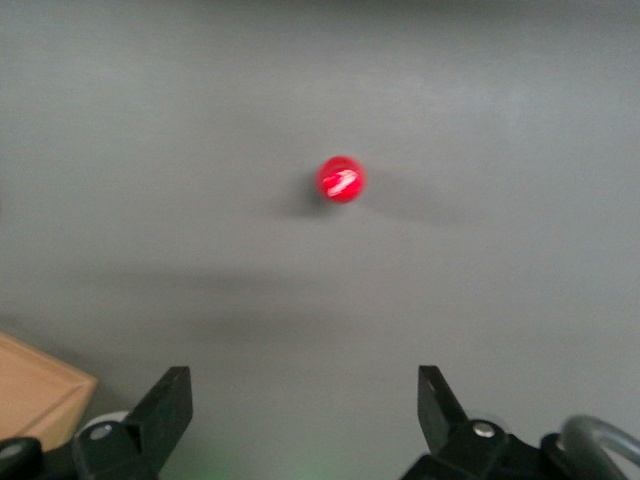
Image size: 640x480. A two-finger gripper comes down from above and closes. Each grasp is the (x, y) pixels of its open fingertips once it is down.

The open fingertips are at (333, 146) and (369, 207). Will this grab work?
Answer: Yes

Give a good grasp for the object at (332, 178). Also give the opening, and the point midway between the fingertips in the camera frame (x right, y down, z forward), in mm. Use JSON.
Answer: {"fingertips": [[320, 203], [365, 160]], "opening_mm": 59, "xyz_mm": [17, -56, 367]}

